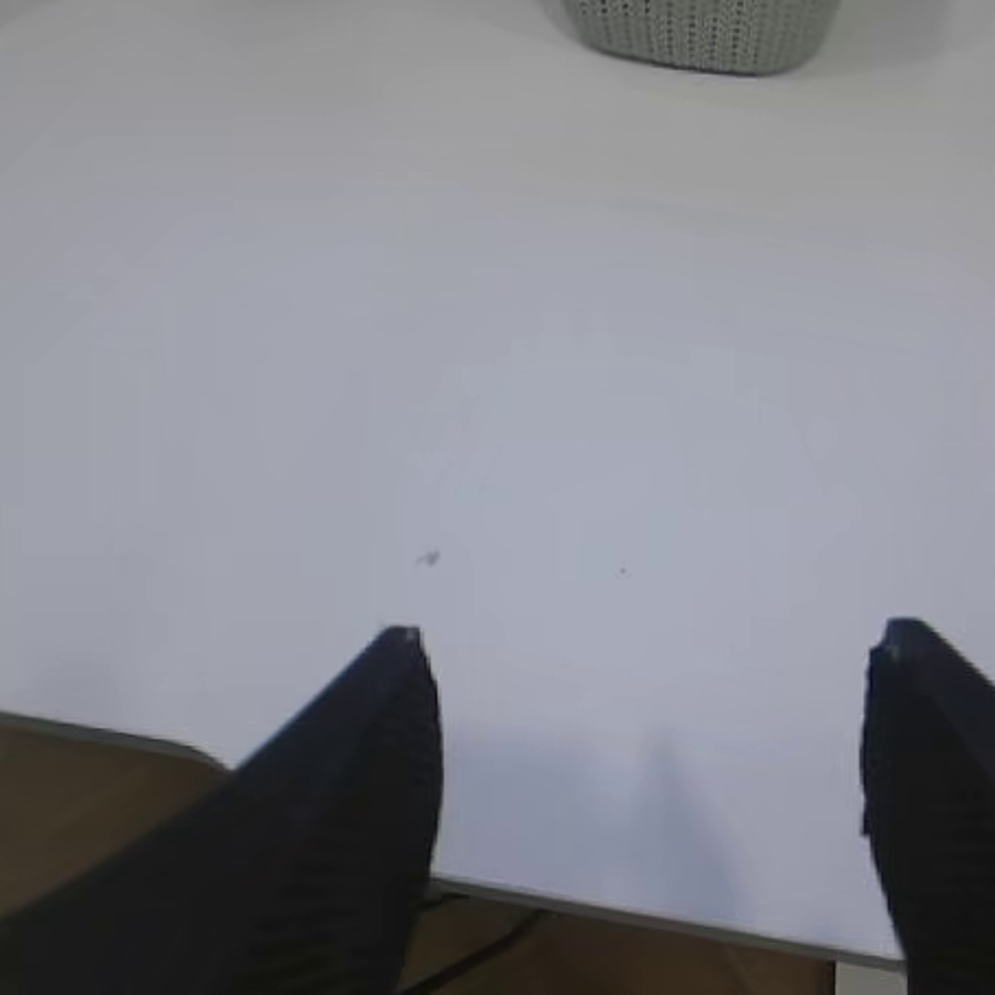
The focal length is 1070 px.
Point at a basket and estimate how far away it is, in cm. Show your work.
Location: (718, 9)
Edge pixels: (567, 9), (836, 9)
Apparent size = 836 - 567 = 269 px
True size ≈ 12.5 cm
Depth = focal length * true size / apparent size = 1070 * 12.5 / 269 = 49.7 cm
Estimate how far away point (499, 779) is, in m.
0.33
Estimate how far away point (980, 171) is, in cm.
48.1
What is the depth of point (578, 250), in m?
0.45
